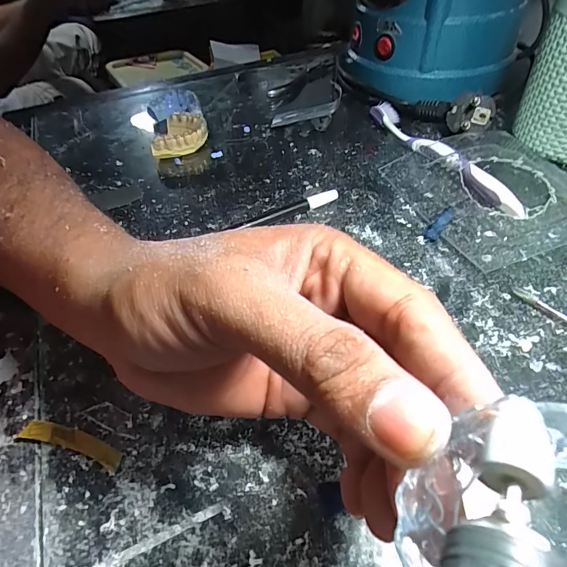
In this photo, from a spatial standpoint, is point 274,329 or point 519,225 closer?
point 274,329

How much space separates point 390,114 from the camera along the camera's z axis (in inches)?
14.08

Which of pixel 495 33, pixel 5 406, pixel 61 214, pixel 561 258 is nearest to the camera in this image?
pixel 61 214

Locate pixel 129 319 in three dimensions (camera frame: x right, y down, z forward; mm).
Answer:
(-47, 11, 116)

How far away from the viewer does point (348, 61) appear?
16.91 inches

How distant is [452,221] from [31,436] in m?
0.270

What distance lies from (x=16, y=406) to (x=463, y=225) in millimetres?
281

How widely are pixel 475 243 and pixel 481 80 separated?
21.6 centimetres

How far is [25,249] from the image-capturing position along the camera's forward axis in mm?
160

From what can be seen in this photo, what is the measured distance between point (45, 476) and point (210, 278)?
13.6cm

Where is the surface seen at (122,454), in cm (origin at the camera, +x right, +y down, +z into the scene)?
(-7.2, 7.7, 17.1)

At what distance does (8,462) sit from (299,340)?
6.52 inches

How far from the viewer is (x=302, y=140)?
1.164 ft

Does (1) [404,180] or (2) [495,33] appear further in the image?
(2) [495,33]

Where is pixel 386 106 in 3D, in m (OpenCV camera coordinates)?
(0.098, -0.168, 0.363)

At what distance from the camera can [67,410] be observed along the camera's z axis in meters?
0.186

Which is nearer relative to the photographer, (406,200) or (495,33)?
(406,200)

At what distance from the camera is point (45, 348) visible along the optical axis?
0.698 feet

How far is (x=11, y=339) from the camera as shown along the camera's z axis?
0.218 m

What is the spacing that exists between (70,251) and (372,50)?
36.6 cm

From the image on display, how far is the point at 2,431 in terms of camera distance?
7.19 inches

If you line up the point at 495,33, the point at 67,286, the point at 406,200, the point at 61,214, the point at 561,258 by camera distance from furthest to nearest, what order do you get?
1. the point at 495,33
2. the point at 406,200
3. the point at 561,258
4. the point at 61,214
5. the point at 67,286

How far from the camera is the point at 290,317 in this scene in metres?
0.095
